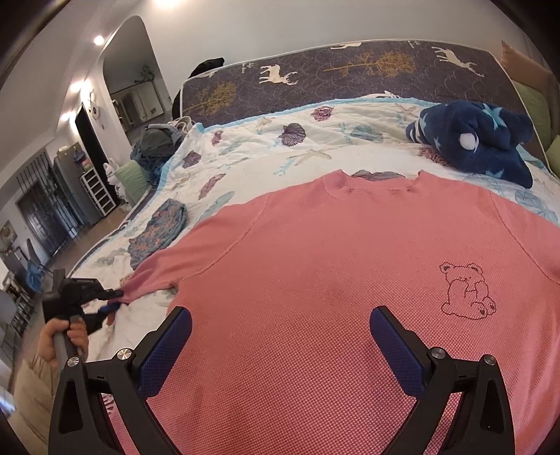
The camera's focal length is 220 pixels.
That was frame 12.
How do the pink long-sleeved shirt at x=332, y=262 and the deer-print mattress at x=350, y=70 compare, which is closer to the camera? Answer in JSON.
{"value": "pink long-sleeved shirt"}

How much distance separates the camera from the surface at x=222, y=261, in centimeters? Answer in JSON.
{"value_cm": 20.7}

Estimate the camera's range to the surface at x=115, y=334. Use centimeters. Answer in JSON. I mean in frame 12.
{"value_cm": 21.7}

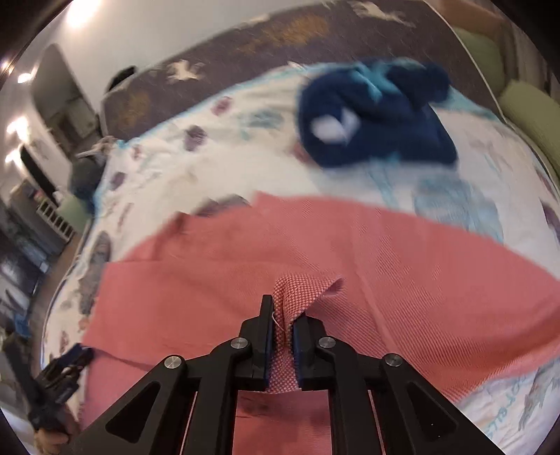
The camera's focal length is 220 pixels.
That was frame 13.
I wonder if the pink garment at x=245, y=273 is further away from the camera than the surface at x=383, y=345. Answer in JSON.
{"value": true}

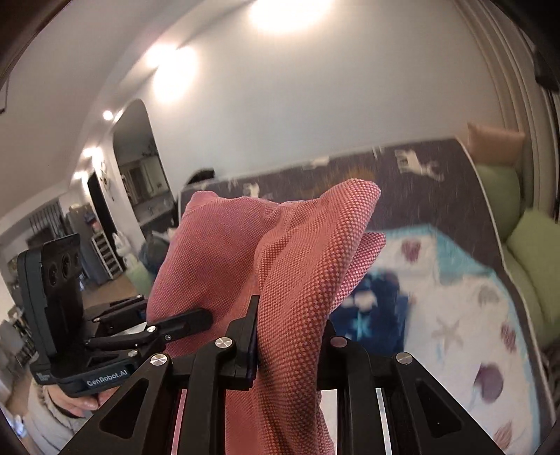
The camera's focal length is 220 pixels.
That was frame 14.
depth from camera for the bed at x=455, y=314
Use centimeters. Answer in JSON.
{"value_cm": 44.5}

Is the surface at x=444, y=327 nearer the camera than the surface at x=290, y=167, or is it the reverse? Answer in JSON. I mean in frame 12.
{"value": "surface at x=444, y=327"}

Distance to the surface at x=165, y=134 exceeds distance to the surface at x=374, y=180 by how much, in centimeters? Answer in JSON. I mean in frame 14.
{"value_cm": 57.7}

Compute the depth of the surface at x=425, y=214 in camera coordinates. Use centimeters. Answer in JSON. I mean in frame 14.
{"value_cm": 79.7}

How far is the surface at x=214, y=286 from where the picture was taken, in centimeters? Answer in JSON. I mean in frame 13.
{"value_cm": 18.2}

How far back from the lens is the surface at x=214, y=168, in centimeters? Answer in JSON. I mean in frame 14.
{"value_cm": 152.9}

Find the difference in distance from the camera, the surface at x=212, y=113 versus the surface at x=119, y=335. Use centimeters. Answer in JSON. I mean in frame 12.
{"value_cm": 81.1}

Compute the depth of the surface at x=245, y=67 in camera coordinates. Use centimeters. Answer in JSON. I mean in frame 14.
{"value_cm": 107.7}

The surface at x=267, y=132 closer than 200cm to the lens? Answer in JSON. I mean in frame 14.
{"value": true}

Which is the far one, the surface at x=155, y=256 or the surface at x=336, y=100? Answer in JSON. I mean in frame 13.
{"value": "surface at x=155, y=256"}

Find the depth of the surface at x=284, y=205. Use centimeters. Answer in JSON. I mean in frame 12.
{"value_cm": 25.5}

